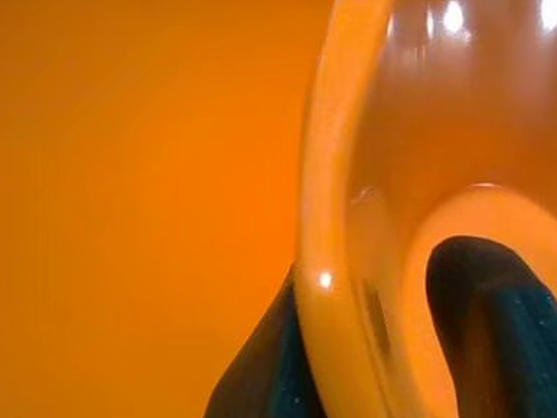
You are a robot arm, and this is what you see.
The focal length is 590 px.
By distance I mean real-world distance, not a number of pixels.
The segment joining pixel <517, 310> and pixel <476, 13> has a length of 73 mm.
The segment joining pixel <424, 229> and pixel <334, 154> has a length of 78 mm.
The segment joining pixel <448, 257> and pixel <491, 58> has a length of 59 mm.
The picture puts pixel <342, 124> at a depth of 64 mm.
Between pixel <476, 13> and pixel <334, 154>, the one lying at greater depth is pixel <476, 13>.
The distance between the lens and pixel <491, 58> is 129 mm.
